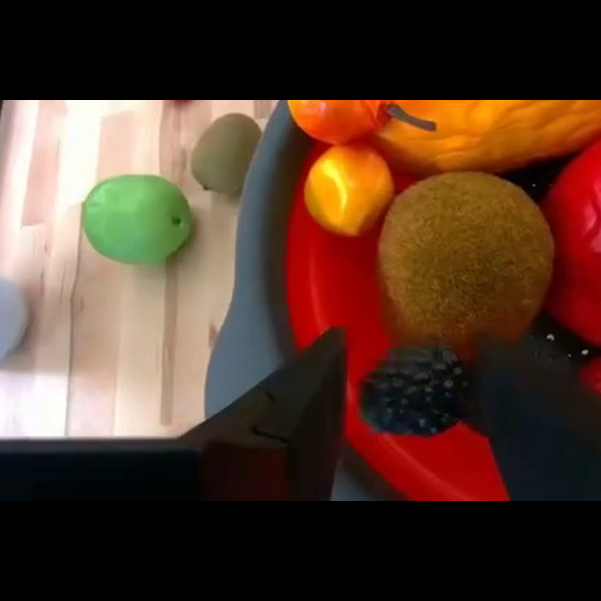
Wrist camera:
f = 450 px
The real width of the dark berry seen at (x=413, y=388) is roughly 25 millimetres.
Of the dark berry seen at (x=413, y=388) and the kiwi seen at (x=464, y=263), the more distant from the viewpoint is the kiwi.
